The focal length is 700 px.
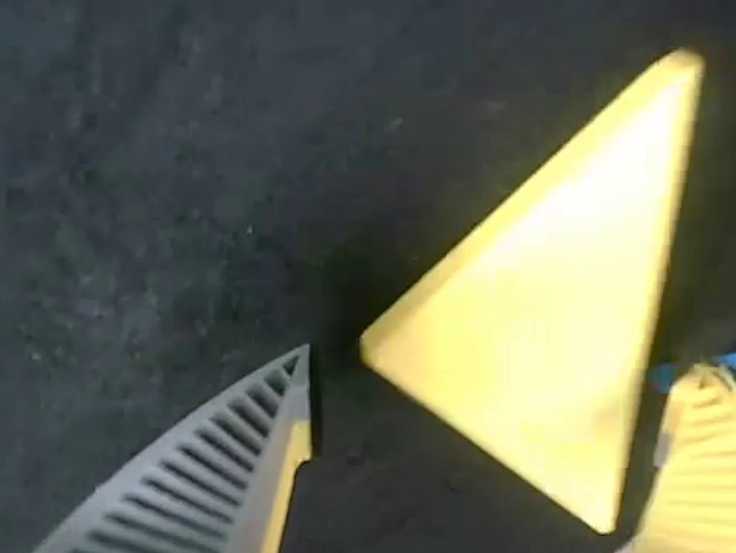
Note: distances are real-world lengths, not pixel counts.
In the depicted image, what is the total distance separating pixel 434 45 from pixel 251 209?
0.127 feet

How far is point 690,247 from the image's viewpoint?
120 millimetres

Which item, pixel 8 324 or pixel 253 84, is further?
pixel 8 324

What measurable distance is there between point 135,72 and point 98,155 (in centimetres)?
1.5

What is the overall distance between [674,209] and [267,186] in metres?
0.07

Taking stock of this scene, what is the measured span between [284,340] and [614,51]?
0.236ft

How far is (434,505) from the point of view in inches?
5.93

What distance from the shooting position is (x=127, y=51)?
0.333 ft

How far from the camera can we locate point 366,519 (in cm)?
15.2

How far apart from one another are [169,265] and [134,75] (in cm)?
3.2

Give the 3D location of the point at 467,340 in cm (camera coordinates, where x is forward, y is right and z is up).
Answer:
(11.9, 1.7, -1.1)

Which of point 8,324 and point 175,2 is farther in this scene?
point 8,324

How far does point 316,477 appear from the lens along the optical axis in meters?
0.15

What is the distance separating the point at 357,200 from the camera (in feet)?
0.37

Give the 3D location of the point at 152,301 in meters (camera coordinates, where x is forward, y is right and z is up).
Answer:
(0.123, -0.038, -0.004)

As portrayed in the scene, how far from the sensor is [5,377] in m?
0.13

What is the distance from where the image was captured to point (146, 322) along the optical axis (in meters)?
0.12

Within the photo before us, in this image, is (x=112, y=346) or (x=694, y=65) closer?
(x=694, y=65)

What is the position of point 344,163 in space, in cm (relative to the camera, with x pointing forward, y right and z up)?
(11.1, -0.4, 1.8)

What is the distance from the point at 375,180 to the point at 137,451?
75 millimetres

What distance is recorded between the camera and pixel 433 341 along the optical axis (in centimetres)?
12.1
